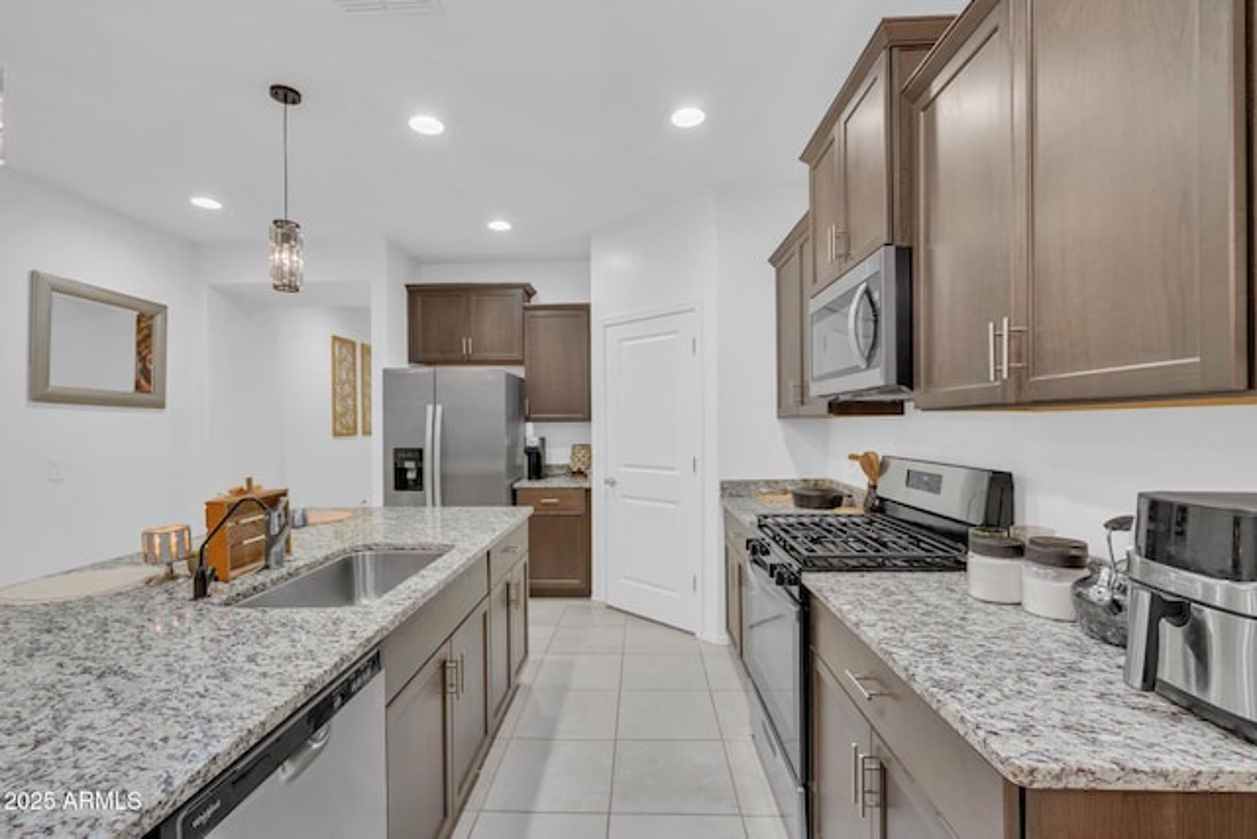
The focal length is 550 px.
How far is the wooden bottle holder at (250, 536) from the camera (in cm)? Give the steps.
Edges: (248, 478), (247, 572)
True size ≈ 26.0 cm
Size in the image = √((248 - 247)² + (572 - 478)²) = 94 px
Distance = focal length × true size / size in the image = 550 × 26.0 / 94 = 152.1 cm
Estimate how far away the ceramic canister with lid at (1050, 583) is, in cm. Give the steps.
Edges: (1055, 535), (1055, 620)
True size ≈ 17.8 cm
Size in the image = 620 - 535 = 85 px
Distance = focal length × true size / size in the image = 550 × 17.8 / 85 = 115.2 cm
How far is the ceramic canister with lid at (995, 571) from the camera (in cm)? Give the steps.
Edges: (994, 531), (994, 604)
True size ≈ 16.6 cm
Size in the image = 604 - 531 = 73 px
Distance = focal length × true size / size in the image = 550 × 16.6 / 73 = 125.1 cm
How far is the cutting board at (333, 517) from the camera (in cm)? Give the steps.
Edges: (306, 515), (354, 515)
True size ≈ 21.2 cm
Size in the image = 354 - 306 = 48 px
Distance = focal length × true size / size in the image = 550 × 21.2 / 48 = 242.9 cm
